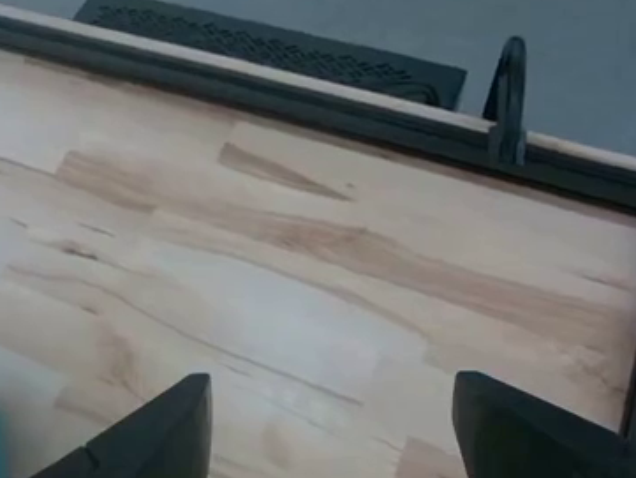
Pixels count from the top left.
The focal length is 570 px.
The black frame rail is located 31 centimeters from the end effector's fingertips.
